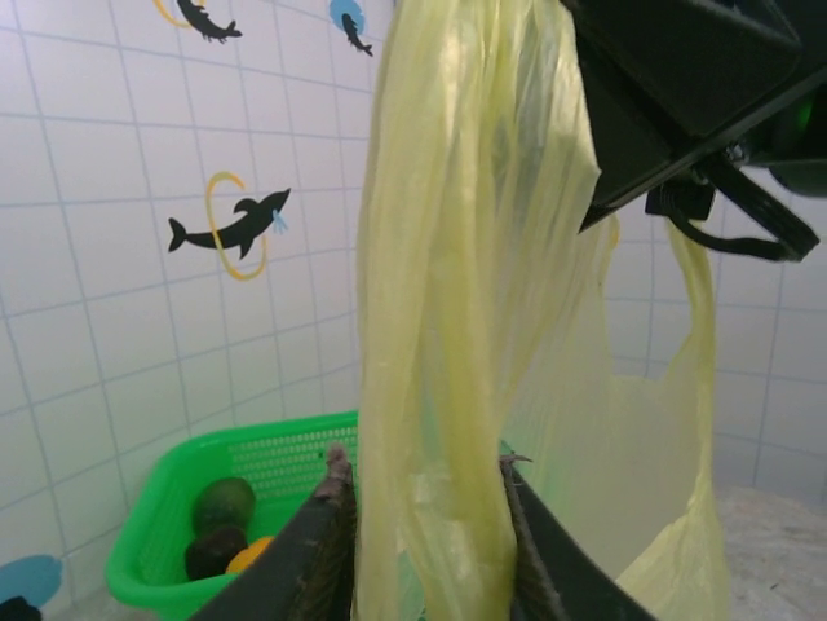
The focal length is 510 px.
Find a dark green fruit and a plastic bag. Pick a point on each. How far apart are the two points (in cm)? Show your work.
Dark green fruit: pixel (225, 503), depth ≈ 52.5 cm
Plastic bag: pixel (441, 322), depth ≈ 7.1 cm
Difference in the image plane ≈ 28.0 cm
Depth difference = 52.5 - 7.1 = 45.4 cm
Straight-line distance = √(difference in the image plane² + depth difference²) = √(28.0² + 45.4²) = 53.3 cm
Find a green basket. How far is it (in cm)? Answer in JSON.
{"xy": [279, 456], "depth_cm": 60.0}
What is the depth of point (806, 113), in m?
0.174
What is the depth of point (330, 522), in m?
0.072
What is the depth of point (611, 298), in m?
0.721
